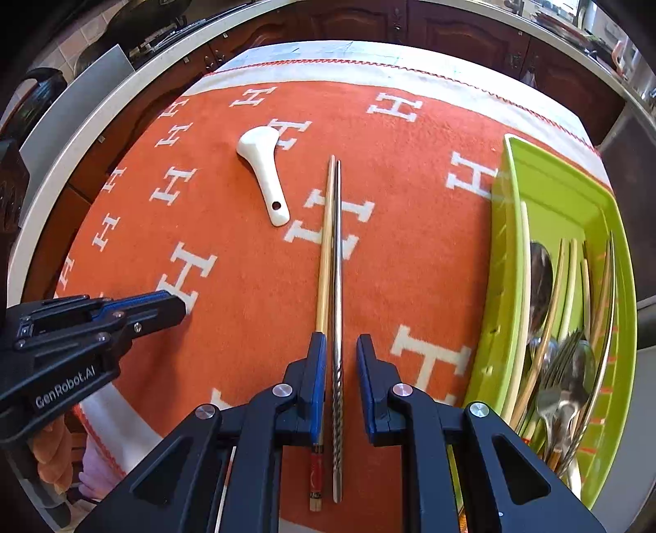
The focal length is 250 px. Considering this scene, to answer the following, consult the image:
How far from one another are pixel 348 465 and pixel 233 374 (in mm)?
86

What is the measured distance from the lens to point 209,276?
6.22 inches

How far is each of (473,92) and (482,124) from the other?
0.075 m

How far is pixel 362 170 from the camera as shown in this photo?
0.567 ft

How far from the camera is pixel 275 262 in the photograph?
0.511 feet

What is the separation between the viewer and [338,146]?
183 millimetres

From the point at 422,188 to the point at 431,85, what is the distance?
17.6 centimetres

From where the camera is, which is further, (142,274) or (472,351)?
(142,274)

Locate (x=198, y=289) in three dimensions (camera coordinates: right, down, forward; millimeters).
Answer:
(-98, 5, 156)

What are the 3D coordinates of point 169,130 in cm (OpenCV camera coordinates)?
(-23.2, -20.8, 23.9)

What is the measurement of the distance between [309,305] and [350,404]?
0.198ft

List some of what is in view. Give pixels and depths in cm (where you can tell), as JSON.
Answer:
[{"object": "white spoon", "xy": [263, 164], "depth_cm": 16.9}, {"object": "lime-green plastic tray", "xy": [566, 181]}, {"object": "orange cloth", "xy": [254, 312], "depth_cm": 14.6}]

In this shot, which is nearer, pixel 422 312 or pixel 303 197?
pixel 422 312

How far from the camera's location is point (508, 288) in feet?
0.328

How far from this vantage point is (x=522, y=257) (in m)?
0.093

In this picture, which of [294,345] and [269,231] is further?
[269,231]

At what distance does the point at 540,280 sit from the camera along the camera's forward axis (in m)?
0.107

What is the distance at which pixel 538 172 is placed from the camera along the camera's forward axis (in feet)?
0.420
